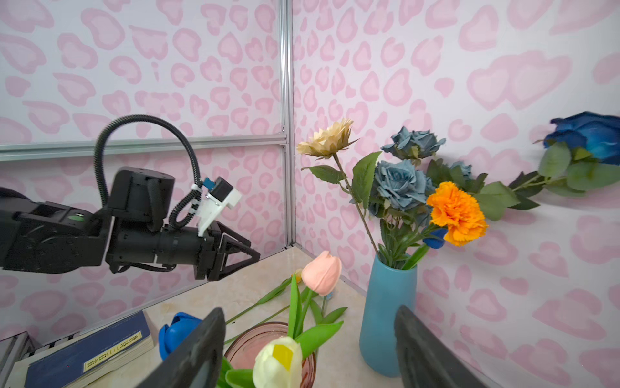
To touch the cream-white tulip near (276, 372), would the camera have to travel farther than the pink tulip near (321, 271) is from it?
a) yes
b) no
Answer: b)
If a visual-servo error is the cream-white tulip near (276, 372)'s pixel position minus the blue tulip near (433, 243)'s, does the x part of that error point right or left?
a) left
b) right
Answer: a)
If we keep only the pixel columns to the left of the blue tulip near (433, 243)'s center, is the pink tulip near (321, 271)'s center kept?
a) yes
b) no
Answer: a)
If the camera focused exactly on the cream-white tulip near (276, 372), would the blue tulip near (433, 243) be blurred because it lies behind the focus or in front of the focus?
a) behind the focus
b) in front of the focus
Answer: a)
